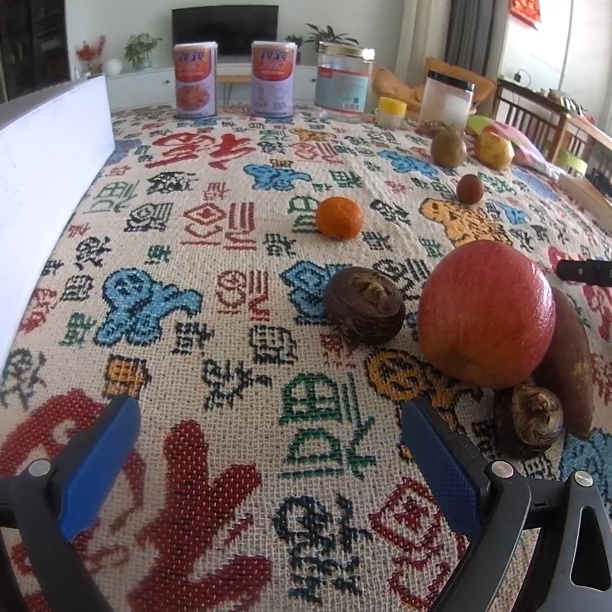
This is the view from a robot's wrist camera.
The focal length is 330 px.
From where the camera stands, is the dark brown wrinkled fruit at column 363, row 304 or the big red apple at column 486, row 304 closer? I'd say the big red apple.
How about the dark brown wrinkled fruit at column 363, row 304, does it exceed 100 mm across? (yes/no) No.
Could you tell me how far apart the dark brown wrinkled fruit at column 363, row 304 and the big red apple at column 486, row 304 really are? I get 5.6 cm.
